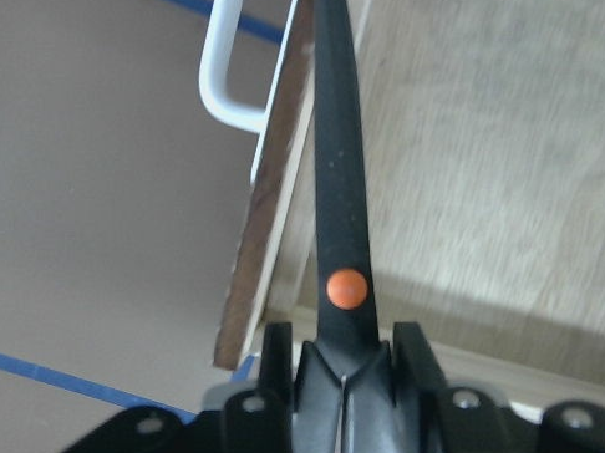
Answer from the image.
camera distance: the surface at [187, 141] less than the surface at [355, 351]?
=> no
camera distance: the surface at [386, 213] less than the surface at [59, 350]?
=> yes
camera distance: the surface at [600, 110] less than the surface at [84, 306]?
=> yes
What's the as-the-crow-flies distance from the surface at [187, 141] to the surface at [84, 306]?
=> about 12.0 cm
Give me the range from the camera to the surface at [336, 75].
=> about 15.7 cm
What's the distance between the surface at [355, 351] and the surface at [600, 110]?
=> about 16.0 cm
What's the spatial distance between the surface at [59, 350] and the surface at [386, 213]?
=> about 23.2 cm
